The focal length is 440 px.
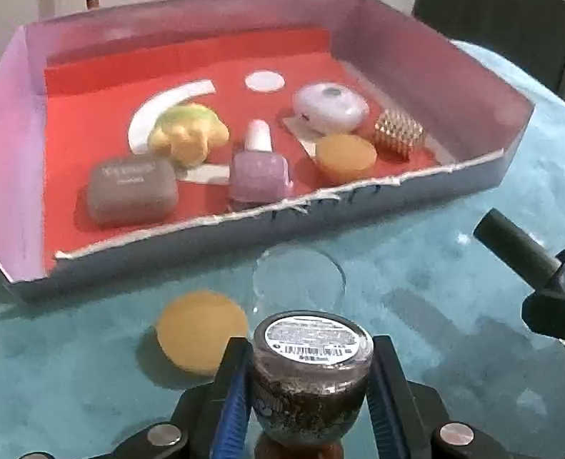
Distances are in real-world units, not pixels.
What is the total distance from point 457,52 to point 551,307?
0.726ft

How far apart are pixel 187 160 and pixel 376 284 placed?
0.419ft

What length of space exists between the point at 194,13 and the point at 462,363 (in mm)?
323

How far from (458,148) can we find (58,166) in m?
0.285

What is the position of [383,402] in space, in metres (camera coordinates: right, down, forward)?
(0.021, 0.037, 0.087)

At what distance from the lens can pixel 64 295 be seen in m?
0.193

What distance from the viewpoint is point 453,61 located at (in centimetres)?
30.0

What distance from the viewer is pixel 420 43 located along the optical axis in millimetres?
329

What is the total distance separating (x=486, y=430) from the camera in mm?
162

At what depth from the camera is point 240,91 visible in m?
0.341

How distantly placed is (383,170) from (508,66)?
1.120 feet

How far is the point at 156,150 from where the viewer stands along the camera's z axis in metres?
0.249

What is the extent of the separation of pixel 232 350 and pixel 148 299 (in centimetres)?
10.1

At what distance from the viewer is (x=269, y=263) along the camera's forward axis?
17.8 cm

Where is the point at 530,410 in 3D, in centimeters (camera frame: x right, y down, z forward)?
(11.4, 8.4, 16.8)

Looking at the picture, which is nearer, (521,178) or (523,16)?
(521,178)

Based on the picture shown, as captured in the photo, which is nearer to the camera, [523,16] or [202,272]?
[202,272]

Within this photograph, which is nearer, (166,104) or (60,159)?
(60,159)

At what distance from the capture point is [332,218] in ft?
0.740

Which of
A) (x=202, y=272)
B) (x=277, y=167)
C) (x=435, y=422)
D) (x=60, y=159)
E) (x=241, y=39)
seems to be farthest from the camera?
(x=241, y=39)

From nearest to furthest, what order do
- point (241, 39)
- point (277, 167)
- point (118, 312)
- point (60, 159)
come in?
point (118, 312) → point (277, 167) → point (60, 159) → point (241, 39)

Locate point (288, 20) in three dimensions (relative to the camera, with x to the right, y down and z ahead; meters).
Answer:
(0.004, -0.189, 0.368)

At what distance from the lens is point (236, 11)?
1.129 feet
